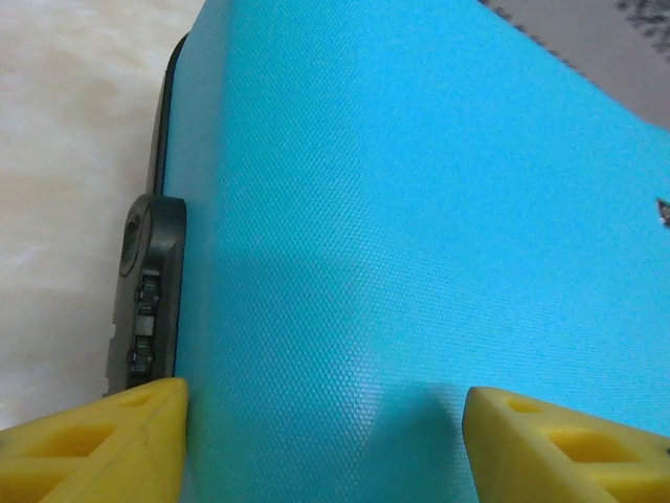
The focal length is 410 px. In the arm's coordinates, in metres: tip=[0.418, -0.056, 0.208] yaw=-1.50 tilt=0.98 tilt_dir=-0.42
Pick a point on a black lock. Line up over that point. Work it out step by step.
Black lock: at (148, 294)
Where the gripper would land: (331, 405)
Error right in the picture ≈ -0.037 m
Error up in the picture ≈ 0.027 m
Picture right, in the arm's axes = (cos(yaw), sin(yaw)) = (cos(-1.50), sin(-1.50)) = (0.071, -0.997)
Picture up, in the arm's axes = (-sin(yaw), cos(yaw)) = (0.997, 0.071)
Move = error right · picture right + error up · picture up = -0.037 · (0.071, -0.997) + 0.027 · (0.997, 0.071) = (0.024, 0.039) m
Goal = tip + move = (0.418, -0.056) + (0.024, 0.039) = (0.442, -0.017) m
Distance to move = √(0.024² + 0.039²) = 0.046 m
Lined up before moving (within 0.02 m)? 0.046 ≥ 0.02, so no
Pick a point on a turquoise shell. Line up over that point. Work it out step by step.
Turquoise shell: at (398, 210)
Where the gripper would land: (331, 405)
Error right in the picture ≈ 0.017 m
Error up in the picture ≈ 0.051 m
Picture right, in the arm's axes = (cos(yaw), sin(yaw)) = (cos(-1.50), sin(-1.50)) = (0.071, -0.997)
Picture up, in the arm's axes = (-sin(yaw), cos(yaw)) = (0.997, 0.071)
Move = error right · picture right + error up · picture up = 0.017 · (0.071, -0.997) + 0.051 · (0.997, 0.071) = (0.052, -0.013) m
Goal = tip + move = (0.418, -0.056) + (0.052, -0.013) = (0.470, -0.069) m
Distance to move = √(0.052² + (-0.013)²) = 0.054 m
Lined up before moving (within 0.02 m)? 0.054 ≥ 0.02, so no
